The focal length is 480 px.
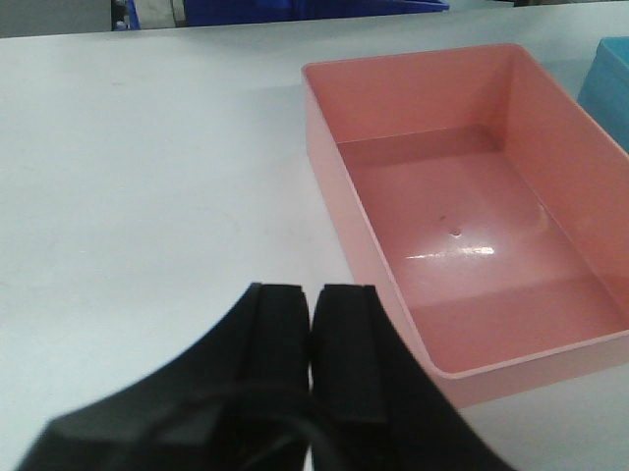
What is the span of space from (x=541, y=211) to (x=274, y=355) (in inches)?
18.33

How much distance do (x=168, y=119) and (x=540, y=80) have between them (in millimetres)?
387

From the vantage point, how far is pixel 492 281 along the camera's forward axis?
426 mm

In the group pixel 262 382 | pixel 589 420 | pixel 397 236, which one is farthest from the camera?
pixel 397 236

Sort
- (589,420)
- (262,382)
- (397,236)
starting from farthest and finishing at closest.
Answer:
(397,236) → (589,420) → (262,382)

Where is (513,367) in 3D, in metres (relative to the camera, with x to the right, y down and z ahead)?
(0.128, 0.093, 0.295)

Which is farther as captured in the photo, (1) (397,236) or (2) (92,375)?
(1) (397,236)

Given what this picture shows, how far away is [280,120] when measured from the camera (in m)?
0.56

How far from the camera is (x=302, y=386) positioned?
78mm

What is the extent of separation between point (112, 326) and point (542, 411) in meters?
0.33

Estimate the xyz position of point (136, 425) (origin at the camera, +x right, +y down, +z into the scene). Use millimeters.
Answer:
(-21, 26, 60)

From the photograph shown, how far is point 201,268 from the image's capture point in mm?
427

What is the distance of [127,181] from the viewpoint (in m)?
0.48

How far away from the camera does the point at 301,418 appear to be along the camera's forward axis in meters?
0.07

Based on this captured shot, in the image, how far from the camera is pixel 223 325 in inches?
3.65

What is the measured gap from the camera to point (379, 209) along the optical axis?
0.48 metres

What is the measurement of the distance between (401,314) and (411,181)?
0.24 m

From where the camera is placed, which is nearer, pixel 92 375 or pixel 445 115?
pixel 92 375

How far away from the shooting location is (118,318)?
394mm

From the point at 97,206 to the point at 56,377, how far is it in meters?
0.17

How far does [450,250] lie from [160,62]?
0.42 metres

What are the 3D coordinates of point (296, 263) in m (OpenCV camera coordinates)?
(-0.006, 0.044, 0.432)
